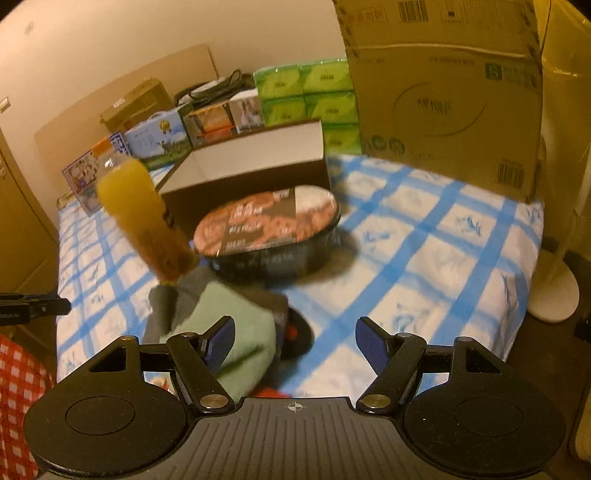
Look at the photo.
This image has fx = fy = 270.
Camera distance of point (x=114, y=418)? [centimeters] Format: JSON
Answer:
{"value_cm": 4.2}
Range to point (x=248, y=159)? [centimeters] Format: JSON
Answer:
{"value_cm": 65.6}
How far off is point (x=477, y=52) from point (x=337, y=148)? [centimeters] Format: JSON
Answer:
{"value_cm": 42.8}
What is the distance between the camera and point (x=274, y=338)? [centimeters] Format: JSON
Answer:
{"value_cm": 26.6}
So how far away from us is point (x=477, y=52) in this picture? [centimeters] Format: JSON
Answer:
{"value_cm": 27.3}
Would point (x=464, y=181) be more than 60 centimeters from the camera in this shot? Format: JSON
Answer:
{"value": false}
